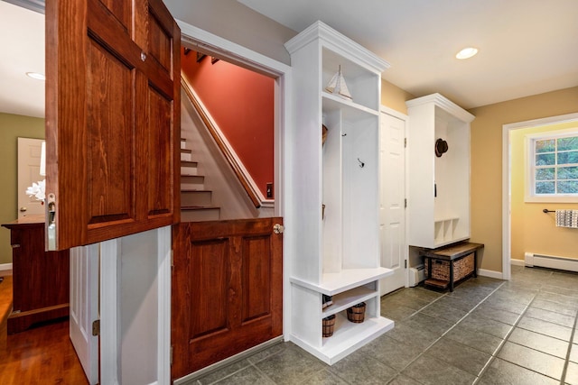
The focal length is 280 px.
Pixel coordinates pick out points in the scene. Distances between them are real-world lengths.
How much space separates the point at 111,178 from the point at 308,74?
59.5 inches

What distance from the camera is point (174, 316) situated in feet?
5.36

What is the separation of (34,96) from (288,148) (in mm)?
3682

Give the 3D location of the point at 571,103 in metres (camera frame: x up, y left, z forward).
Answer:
(1.06, -3.36, 3.35)

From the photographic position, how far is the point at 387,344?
210cm

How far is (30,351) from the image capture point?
2070 mm

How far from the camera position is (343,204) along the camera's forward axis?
2.62 meters

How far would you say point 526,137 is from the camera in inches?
182

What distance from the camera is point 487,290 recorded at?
3.30m

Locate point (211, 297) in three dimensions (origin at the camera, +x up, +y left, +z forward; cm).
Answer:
(-67, 50, 181)

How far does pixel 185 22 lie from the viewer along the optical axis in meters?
1.65

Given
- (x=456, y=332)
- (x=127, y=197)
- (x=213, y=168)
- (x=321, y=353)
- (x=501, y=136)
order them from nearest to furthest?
(x=127, y=197) < (x=321, y=353) < (x=456, y=332) < (x=213, y=168) < (x=501, y=136)

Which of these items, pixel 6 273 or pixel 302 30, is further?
pixel 6 273

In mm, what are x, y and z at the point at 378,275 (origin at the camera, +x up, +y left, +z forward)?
(-674, -728, 2285)

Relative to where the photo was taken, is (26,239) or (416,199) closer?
(26,239)

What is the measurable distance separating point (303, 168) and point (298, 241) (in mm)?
543

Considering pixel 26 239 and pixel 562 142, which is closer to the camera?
pixel 26 239

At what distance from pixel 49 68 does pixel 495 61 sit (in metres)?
3.46

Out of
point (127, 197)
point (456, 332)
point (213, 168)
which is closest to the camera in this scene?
point (127, 197)

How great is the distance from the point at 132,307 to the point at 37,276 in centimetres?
166

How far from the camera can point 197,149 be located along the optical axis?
354cm

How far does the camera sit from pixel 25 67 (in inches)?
109

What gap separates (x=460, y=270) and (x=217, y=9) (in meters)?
3.74
